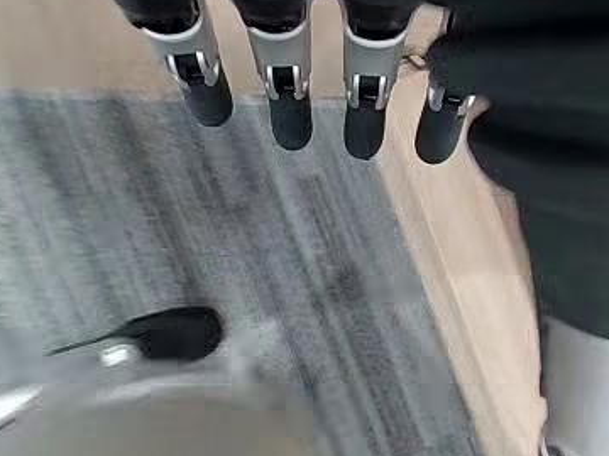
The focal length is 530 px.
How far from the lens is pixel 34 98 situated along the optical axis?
570mm

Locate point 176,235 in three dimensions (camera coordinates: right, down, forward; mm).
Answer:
(-142, 9, 599)

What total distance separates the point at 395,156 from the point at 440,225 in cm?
10.2

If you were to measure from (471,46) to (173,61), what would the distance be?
0.092 m

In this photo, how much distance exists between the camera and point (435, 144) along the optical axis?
169mm

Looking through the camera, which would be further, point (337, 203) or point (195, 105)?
point (337, 203)

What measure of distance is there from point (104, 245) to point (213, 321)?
0.142m

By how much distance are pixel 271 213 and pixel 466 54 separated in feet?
1.892

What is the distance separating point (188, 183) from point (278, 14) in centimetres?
50.0

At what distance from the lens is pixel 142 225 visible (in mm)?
588

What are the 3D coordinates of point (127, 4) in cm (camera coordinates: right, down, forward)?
(-3.0, -3.8, 9.6)

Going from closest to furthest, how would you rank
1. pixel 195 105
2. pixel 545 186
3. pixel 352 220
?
1. pixel 545 186
2. pixel 195 105
3. pixel 352 220

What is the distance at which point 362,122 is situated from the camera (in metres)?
0.176

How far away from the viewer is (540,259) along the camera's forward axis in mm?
70

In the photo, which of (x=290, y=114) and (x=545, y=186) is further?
(x=290, y=114)

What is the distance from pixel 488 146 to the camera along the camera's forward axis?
0.069m

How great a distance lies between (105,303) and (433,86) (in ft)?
1.639

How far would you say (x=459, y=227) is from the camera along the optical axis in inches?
25.80

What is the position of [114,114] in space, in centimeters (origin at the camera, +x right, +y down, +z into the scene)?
(-20.4, -12.1, 59.3)

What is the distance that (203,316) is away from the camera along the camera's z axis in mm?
588

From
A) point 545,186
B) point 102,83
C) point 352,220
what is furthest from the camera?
point 352,220

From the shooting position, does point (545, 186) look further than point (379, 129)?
No

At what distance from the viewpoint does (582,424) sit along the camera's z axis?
74mm
